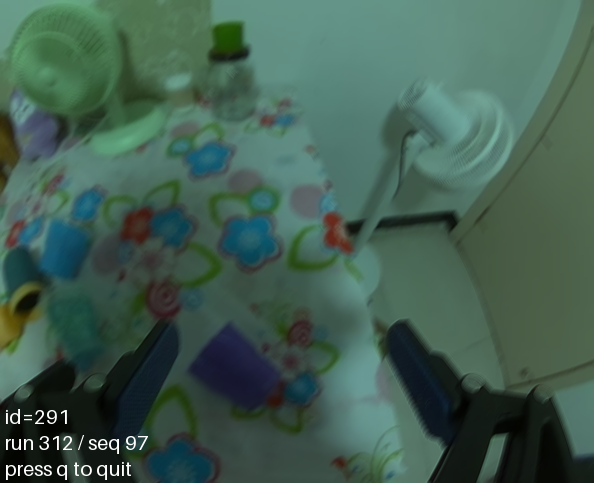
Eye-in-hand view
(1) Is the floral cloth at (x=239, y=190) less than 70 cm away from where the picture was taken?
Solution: yes
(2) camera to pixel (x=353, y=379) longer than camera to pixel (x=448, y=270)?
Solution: no
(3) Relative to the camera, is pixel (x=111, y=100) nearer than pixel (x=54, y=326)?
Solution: no
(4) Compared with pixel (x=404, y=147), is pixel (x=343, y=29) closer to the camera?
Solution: yes
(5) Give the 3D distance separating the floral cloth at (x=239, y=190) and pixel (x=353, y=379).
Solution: 29.2 cm
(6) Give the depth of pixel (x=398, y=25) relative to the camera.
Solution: 47.1 cm
